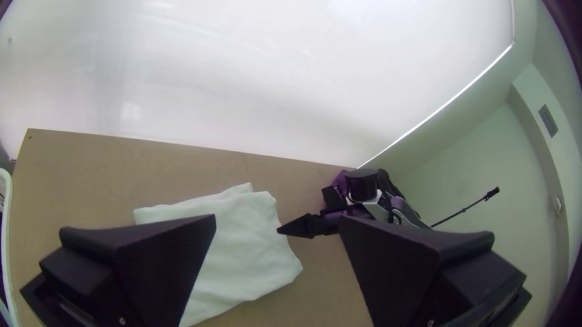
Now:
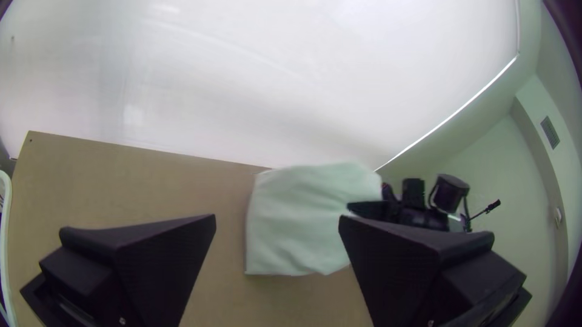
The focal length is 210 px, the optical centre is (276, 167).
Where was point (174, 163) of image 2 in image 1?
[171, 152]
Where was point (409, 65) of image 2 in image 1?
[402, 51]
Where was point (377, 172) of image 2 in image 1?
[375, 159]
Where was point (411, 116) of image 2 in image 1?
[406, 103]
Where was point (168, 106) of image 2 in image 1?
[164, 98]
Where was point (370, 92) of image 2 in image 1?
[363, 79]
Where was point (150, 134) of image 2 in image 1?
[146, 127]
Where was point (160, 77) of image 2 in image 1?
[155, 70]
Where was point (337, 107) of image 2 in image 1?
[331, 94]
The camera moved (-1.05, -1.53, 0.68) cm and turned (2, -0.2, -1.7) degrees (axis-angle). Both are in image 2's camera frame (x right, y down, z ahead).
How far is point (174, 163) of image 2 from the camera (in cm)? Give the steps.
Same point in image 1: (171, 152)
Lens distortion: too large to triangulate
Depth by eye ≈ 43.1 cm
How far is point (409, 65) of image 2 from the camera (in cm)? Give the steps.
Same point in image 1: (402, 51)
Lens distortion: too large to triangulate
Depth by eye ≈ 50.6 cm
